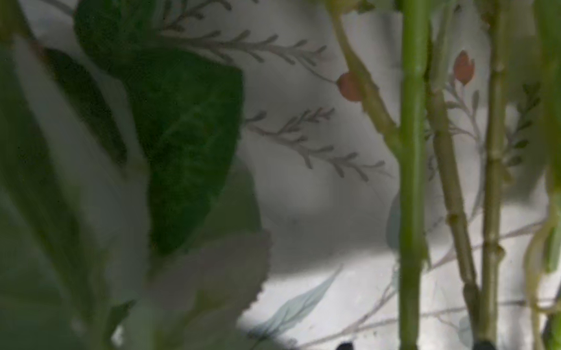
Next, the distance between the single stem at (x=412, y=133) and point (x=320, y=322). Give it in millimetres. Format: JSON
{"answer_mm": 64}
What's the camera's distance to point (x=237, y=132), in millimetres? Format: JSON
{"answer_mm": 66}
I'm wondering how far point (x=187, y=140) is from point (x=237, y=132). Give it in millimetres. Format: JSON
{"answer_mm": 9}
